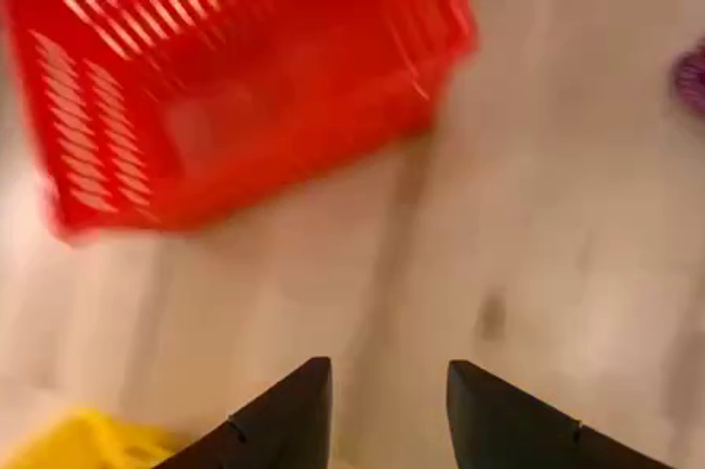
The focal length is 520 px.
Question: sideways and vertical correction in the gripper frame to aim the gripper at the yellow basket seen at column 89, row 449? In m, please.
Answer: left 0.096 meters; down 0.059 meters

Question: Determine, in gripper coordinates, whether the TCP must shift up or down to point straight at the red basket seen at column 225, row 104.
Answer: up

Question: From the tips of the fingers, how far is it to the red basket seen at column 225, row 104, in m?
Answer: 0.176 meters

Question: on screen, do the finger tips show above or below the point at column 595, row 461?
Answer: above

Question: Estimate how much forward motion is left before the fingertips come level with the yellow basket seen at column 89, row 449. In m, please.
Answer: 0.054 meters

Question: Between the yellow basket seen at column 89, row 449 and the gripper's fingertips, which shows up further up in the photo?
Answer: the gripper's fingertips

